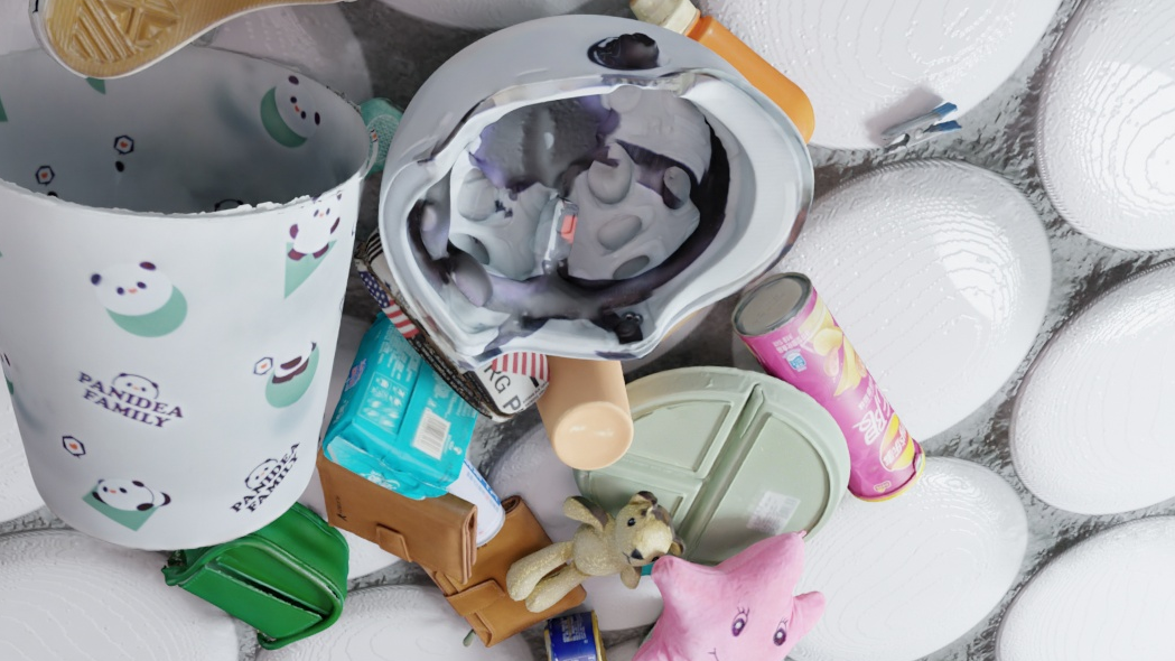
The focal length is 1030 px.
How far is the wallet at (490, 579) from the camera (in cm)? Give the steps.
Edges: (503, 500), (574, 608)
Physical size across the view ≈ 11.5 cm
Apparent size = √((574 - 503)² + (608 - 500)²) = 129 px
Depth = focal length × physical size / apparent size = 1030 × 11.5 / 129 = 91.8 cm
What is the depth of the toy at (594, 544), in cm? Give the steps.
Edges: (506, 589), (683, 545)
Physical size across the view ≈ 15.3 cm
Apparent size = √((683 - 506)² + (589 - 545)²) = 182 px
Depth = focal length × physical size / apparent size = 1030 × 15.3 / 182 = 86.6 cm
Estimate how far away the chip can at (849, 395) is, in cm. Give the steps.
Edges: (757, 283), (896, 494)
Physical size across the view ≈ 20.4 cm
Apparent size = √((896 - 757)² + (494 - 283)²) = 253 px
Depth = focal length × physical size / apparent size = 1030 × 20.4 / 253 = 83.1 cm
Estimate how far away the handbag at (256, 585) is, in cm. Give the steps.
Edges: (168, 585), (326, 522)
Physical size across the view ≈ 14.1 cm
Apparent size = √((326 - 168)² + (585 - 522)²) = 170 px
Depth = focal length × physical size / apparent size = 1030 × 14.1 / 170 = 85.4 cm
